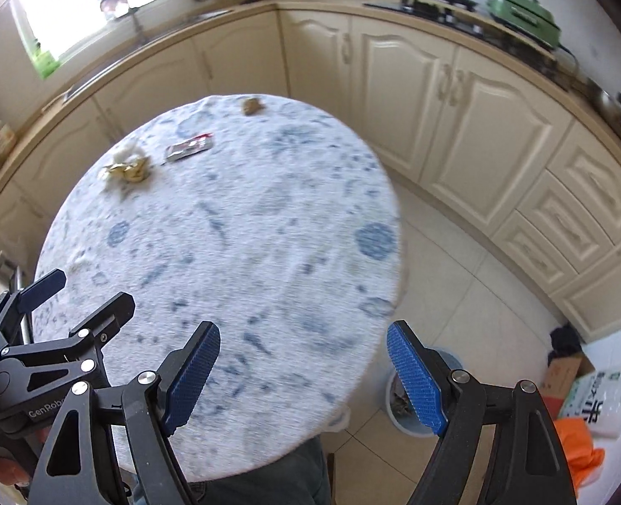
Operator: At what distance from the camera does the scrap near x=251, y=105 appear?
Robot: 13.6 inches.
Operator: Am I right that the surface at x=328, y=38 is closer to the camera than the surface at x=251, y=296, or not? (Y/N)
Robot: N.
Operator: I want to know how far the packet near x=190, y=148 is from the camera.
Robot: 12.4 inches.
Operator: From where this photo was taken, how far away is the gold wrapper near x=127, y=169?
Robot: 11.3 inches.
